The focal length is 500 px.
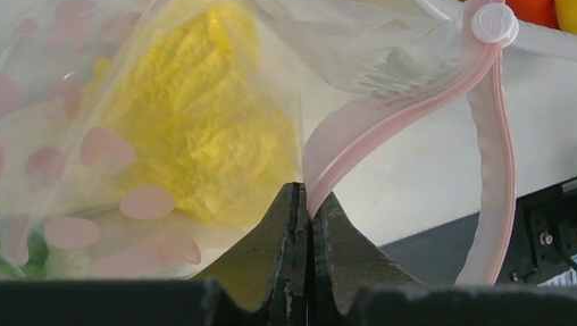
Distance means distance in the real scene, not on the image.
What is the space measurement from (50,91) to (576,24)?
0.38 m

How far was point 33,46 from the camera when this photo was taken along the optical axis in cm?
34.3

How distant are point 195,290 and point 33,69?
356 millimetres

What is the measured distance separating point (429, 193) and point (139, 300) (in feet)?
1.53

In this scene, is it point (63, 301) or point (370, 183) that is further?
point (370, 183)

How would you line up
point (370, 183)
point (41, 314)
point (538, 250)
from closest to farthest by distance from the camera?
point (41, 314)
point (370, 183)
point (538, 250)

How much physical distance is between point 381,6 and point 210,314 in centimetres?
34.4

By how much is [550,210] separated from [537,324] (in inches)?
22.06

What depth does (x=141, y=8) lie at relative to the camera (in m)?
0.36

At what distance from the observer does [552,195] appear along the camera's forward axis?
525mm

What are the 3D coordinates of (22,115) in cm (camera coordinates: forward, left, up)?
(32.7, 17.7, 3.2)

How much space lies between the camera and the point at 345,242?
0.09 meters

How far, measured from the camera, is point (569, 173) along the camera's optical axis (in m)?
0.53

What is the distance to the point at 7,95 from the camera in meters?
0.33

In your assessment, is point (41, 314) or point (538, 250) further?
point (538, 250)

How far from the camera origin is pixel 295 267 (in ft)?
0.27

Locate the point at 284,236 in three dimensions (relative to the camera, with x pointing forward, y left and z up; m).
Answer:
(0.098, 0.001, -0.014)

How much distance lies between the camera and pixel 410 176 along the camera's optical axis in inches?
18.35

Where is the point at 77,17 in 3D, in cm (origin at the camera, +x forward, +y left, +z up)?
(35.3, 15.3, 10.5)

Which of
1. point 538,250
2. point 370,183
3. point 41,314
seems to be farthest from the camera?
point 538,250

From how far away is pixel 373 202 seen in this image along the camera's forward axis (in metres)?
0.46
